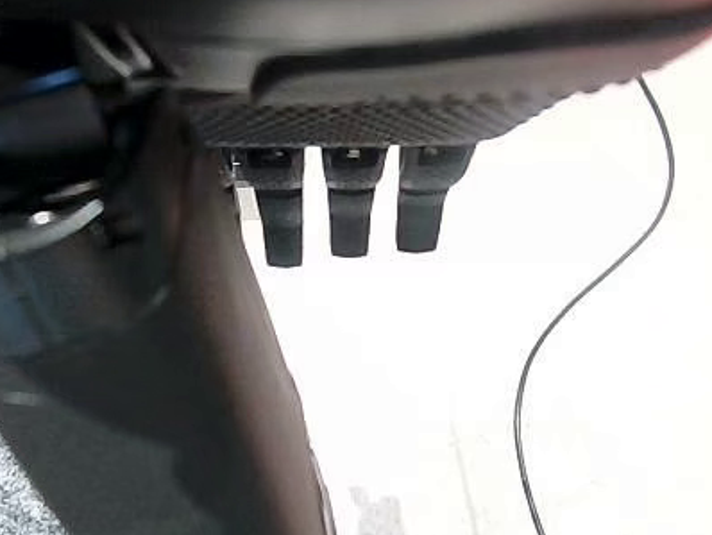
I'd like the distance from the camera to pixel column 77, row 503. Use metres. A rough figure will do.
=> 0.06
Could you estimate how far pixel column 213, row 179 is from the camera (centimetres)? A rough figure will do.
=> 6
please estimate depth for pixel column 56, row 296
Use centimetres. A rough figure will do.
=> 5
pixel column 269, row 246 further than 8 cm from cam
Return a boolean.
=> True
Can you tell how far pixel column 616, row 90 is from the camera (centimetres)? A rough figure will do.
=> 67
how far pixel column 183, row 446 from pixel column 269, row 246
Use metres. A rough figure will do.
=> 0.11
